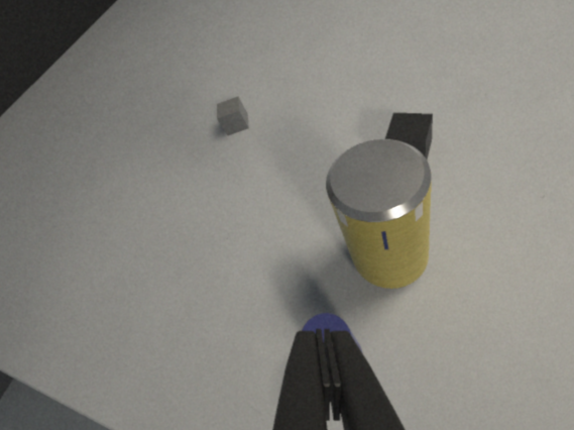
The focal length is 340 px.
Is the tool tip left of the can seen at (383, 210)?
Answer: yes
left or right of the jaws: pixel (540, 191)
Answer: right
Gripper needs to face the block seen at (412, 130). What's the shift across and up/down? (in cm)
Answer: 10.8 cm right, 8.6 cm up
